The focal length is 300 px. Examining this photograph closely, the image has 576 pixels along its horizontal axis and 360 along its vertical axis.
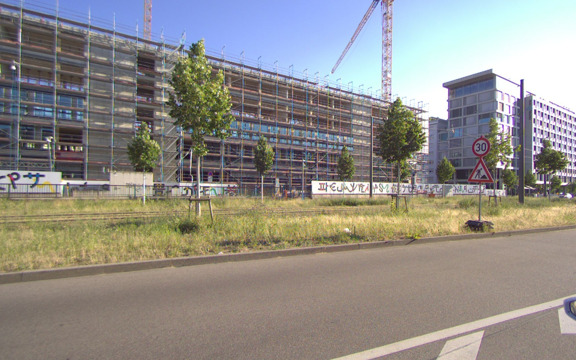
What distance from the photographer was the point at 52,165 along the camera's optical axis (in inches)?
1343

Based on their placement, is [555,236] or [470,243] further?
[555,236]

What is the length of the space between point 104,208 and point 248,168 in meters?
30.8

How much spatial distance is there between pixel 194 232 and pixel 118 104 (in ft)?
127

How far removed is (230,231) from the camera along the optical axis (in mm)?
8033

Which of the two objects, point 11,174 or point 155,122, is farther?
point 155,122

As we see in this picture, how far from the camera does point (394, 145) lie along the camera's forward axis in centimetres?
1404

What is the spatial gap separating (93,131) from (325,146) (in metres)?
38.0

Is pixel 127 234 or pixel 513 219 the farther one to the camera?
pixel 513 219

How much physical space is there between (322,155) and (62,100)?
131ft

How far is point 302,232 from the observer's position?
7853mm

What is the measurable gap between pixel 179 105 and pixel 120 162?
35940 mm

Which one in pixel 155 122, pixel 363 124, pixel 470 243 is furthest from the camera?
pixel 363 124

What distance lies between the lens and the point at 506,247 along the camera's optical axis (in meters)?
7.04

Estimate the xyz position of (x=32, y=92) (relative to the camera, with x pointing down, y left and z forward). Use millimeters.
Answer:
(-9350, 28323, 33281)

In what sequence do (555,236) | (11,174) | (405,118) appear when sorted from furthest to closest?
1. (11,174)
2. (405,118)
3. (555,236)

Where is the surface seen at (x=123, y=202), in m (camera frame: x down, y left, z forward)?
(1.56, 11.71, 21.32)

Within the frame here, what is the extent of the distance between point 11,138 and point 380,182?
175 feet

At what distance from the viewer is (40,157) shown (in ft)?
110

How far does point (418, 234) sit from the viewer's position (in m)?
7.77

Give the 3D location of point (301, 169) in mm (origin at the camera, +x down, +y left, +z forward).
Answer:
(-1841, -2528, 54624)

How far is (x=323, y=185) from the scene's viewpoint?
48.8 meters

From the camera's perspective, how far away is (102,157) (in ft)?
126
